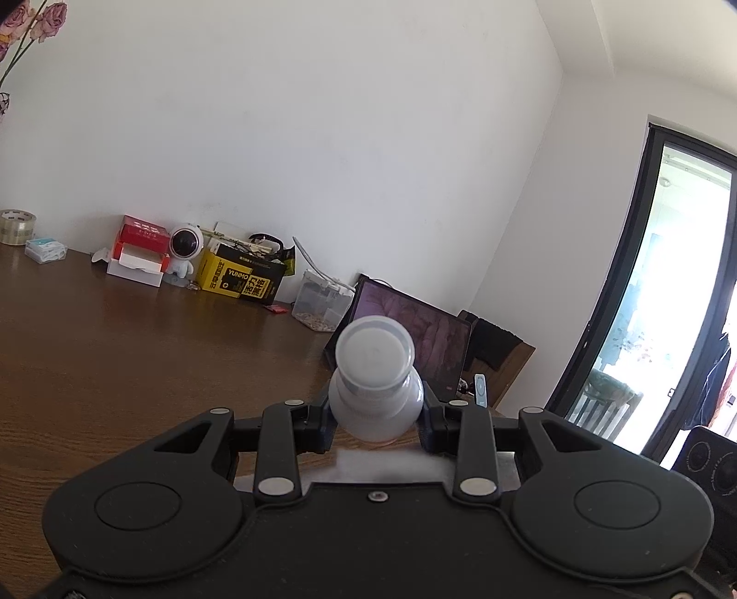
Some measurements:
**Question:** The white bottle near [376, 382] — depth in cm? Roughly is fine. Just the number.
**Answer:** 9

**Question:** Is the wooden table near [115, 360] further away from the camera than the surface at [305, 304]? (Y/N)
**Answer:** N

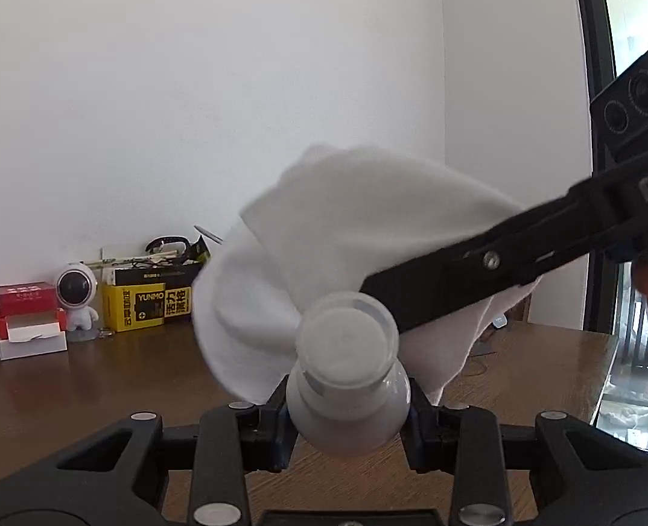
**Question:** The brown wooden table near [7, 409] — depth in cm? Roughly is fine. Just the number.
**Answer:** 39

**Question:** Is the yellow box near [146, 304] further away from the camera than the small white container near [348, 397]? (Y/N)
**Answer:** Y

